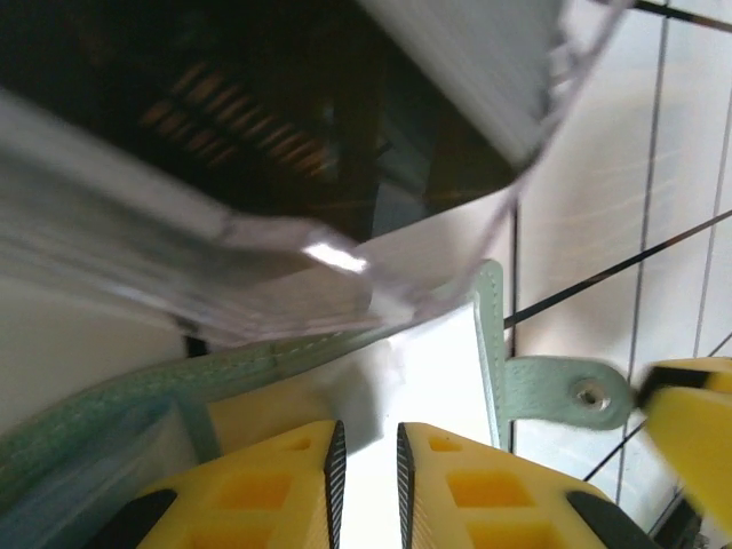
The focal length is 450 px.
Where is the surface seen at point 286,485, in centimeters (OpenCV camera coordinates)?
(-1.2, 3.2, 6.9)

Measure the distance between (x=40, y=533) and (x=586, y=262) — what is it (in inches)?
6.95

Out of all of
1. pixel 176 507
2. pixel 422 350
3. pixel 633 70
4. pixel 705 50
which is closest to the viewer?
pixel 176 507

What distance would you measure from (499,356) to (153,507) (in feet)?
0.366

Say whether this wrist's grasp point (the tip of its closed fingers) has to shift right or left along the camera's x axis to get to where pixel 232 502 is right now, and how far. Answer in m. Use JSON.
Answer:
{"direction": "left", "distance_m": 0.022}

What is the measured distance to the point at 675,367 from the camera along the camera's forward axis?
0.129 metres

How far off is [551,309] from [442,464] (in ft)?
0.360

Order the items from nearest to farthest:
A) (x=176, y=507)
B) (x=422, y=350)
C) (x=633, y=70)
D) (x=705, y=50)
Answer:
(x=176, y=507), (x=422, y=350), (x=633, y=70), (x=705, y=50)

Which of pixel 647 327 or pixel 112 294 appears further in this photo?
pixel 647 327

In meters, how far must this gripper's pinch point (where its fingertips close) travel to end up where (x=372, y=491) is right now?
0.036

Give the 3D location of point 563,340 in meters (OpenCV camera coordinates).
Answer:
(0.077, 0.024, 0.173)

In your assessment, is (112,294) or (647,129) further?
(647,129)

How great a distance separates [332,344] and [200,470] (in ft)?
0.134

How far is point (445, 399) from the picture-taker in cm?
13.3

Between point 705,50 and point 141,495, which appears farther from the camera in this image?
point 705,50

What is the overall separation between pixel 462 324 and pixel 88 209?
0.098 meters

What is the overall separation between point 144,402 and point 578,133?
152mm

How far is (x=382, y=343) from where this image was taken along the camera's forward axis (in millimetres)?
114

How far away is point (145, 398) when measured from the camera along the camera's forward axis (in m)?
0.079

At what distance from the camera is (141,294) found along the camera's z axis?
0.076 metres

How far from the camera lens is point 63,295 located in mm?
69

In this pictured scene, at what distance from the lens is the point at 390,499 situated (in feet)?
0.414

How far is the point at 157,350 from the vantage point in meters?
0.080

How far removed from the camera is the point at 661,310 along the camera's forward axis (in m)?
0.236

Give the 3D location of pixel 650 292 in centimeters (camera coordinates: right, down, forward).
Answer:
(14.1, 0.7, 22.1)

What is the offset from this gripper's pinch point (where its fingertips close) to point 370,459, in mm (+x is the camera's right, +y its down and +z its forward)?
(0, 13, 24)

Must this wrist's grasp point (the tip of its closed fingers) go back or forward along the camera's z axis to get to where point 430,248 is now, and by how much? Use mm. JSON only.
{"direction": "forward", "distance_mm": 25}
